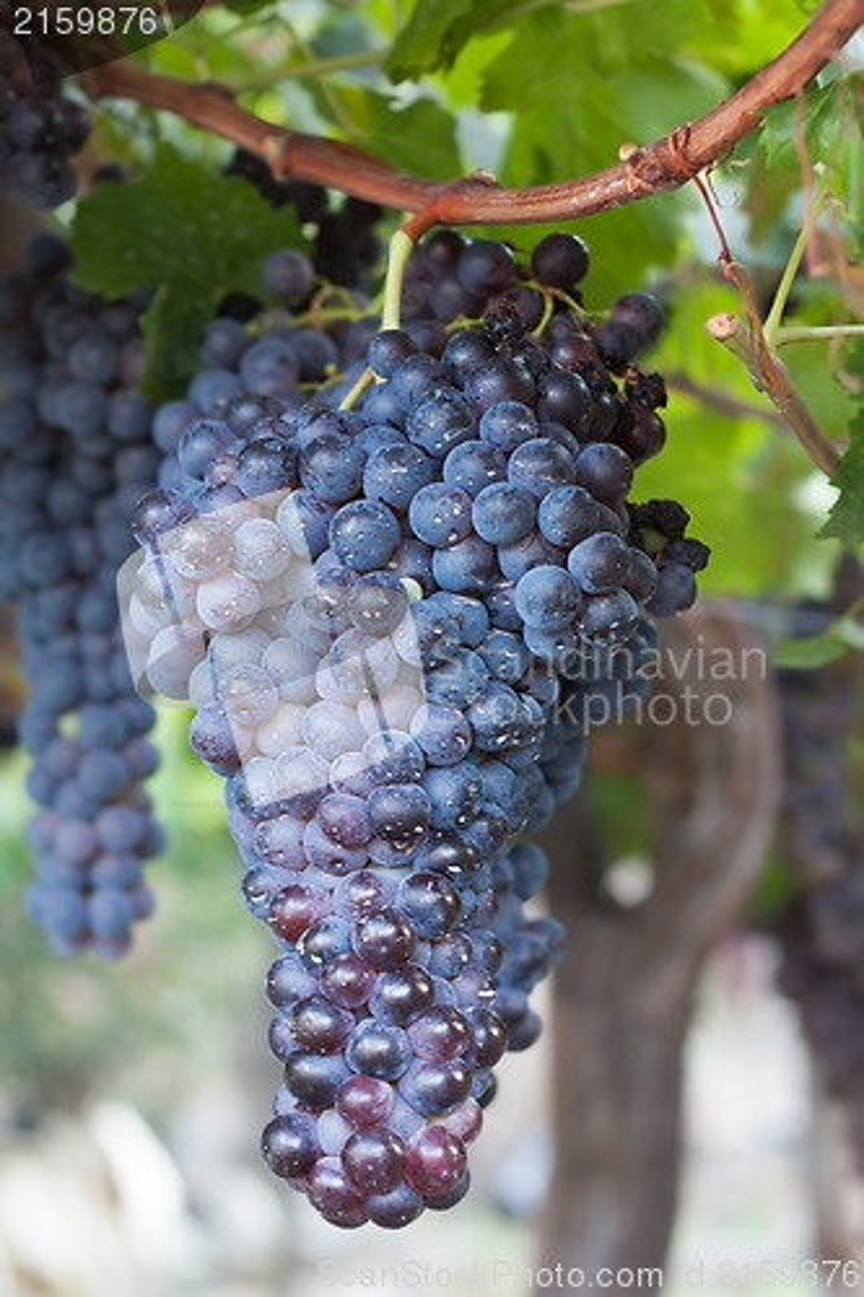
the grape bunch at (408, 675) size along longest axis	9 inches
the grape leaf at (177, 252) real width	3 inches
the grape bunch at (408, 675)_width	5 inches
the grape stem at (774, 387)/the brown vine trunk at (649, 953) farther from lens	The brown vine trunk
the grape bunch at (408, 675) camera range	20 inches
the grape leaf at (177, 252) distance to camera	27 inches
